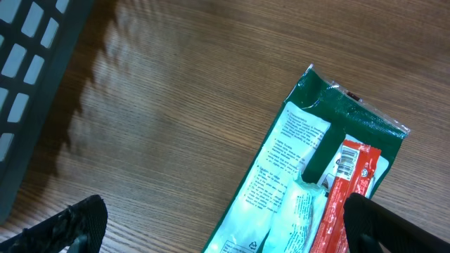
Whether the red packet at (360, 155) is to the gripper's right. yes
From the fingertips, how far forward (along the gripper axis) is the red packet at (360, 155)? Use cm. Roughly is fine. 13
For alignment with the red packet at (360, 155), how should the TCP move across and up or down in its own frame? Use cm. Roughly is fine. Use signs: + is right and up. (14, -6)
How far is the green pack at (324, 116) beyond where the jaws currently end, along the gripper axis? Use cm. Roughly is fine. 16
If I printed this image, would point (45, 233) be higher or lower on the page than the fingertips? lower
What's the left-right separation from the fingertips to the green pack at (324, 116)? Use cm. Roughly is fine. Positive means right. 11
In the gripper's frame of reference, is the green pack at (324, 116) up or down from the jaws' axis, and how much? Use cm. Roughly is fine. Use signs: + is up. -3
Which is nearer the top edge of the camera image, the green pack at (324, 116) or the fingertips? the green pack at (324, 116)
